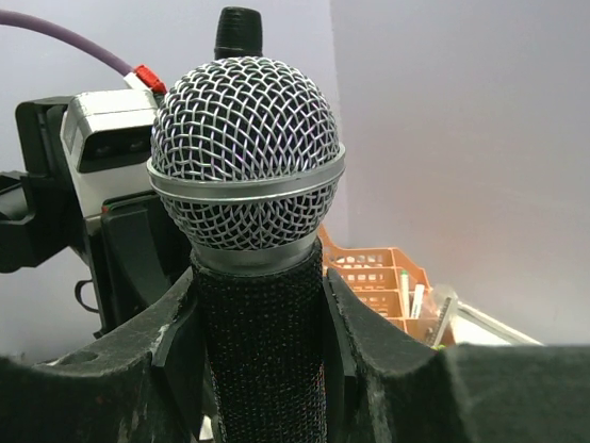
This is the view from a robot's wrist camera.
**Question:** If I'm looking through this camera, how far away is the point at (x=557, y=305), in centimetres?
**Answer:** Roughly 62.5 cm

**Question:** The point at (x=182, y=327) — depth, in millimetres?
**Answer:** Roughly 101 mm

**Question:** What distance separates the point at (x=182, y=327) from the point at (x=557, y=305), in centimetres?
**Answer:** Roughly 67.9 cm

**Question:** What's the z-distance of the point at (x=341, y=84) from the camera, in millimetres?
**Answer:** Roughly 932 mm

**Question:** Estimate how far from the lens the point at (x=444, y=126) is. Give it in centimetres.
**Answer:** Roughly 71.6 cm

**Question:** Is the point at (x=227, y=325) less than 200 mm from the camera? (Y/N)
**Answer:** Y

